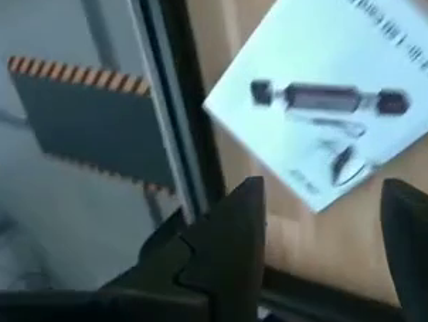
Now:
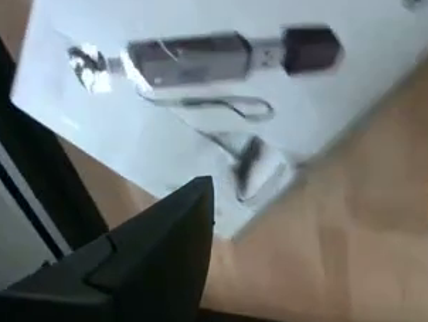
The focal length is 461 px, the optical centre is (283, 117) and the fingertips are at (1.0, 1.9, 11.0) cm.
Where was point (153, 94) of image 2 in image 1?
[297, 113]
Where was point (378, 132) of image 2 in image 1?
[423, 153]
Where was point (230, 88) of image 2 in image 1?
[343, 116]
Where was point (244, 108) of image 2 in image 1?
[350, 128]
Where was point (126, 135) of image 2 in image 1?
[272, 134]
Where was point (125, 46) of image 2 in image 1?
[288, 83]
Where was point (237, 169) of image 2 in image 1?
[334, 165]
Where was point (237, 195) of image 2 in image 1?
[331, 181]
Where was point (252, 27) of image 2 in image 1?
[365, 86]
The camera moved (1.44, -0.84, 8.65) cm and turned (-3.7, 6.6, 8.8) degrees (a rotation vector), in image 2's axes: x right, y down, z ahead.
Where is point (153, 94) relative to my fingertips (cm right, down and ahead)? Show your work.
Match in image 1: (297, 113)
Lens distortion: small
Corrected for the turn = (297, 113) rotated by (3.7, -6.6, -8.8) degrees = (241, 85)
Disparity in x = 241 - 153 = 88 px
Pixels from centre = 241 - 283 = -42 px
Depth = (focal length · move right - pixels from centre · move ahead) / disparity = (461 · 1.44 - (-42) · 8.65) / 88 = (663.84 - (-363.3)) / 88 = 1027.14 / 88 = 11.7 cm
Right of the camera = (x - centre x) · depth / focal length = (153 - 283) · 11.7 / 461 = -3.3 cm
Down from the camera = (y - centre y) · depth / focal length = (94 - 117) · 11.7 / 461 = -0.6 cm
Offset = (right, down, depth) - fingertips = (-3.3, -0.6, 11.7) - (1.0, 1.9, 11.0) = (-4.3, -2.5, 0.7) cm
Would closing now pinch that exact spot? no
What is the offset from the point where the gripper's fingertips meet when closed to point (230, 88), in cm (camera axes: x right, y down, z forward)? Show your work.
Match in image 1: (343, 116)
Lens distortion: small
Corrected for the turn = (343, 116) rotated by (3.7, -6.6, -8.8) degrees = (287, 81)
Disparity in x = 287 - 230 = 57 px
Pixels from centre = 287 - 283 = 4 px
Depth = (focal length · move right - pixels from centre · move ahead) / disparity = (461 · 1.44 - 4 · 8.65) / 57 = (663.84 - 34.6) / 57 = 629.24 / 57 = 11.0 cm
Right of the camera = (x - centre x) · depth / focal length = (230 - 283) · 11.0 / 461 = -1.3 cm
Down from the camera = (y - centre y) · depth / focal length = (88 - 117) · 11.0 / 461 = -0.7 cm
Offset = (right, down, depth) - fingertips = (-1.3, -0.7, 11.0) - (1.0, 1.9, 11.0) = (-2.3, -2.6, 0.0) cm
Would closing now pinch that exact spot? no
